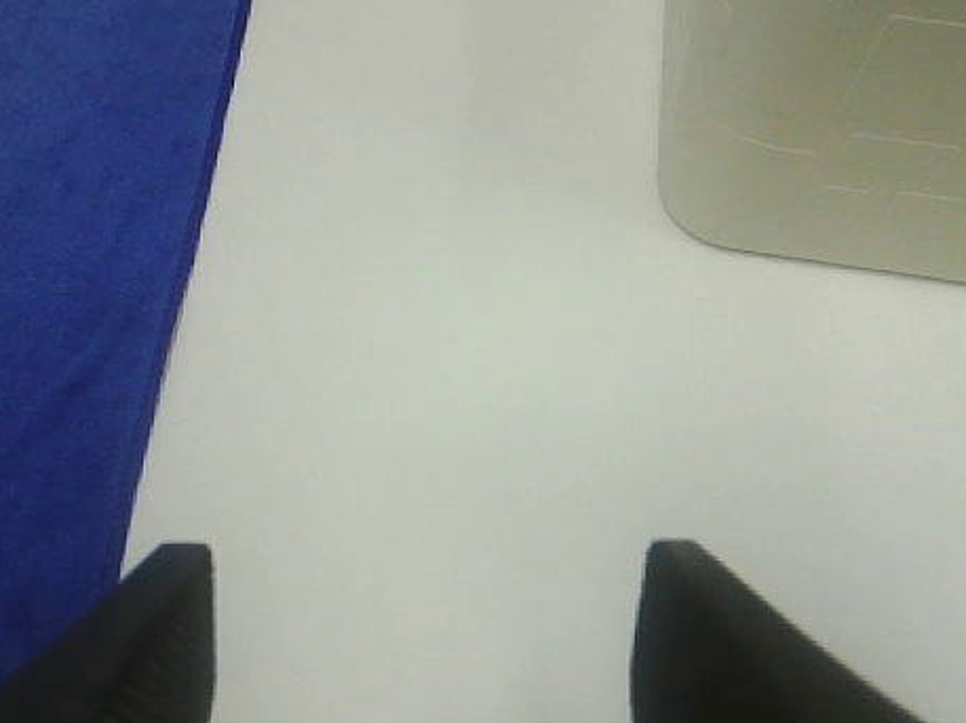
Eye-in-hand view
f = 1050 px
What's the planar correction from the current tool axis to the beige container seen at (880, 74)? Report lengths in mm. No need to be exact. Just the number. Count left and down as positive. (-148, -33)
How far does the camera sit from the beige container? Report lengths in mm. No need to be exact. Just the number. 334
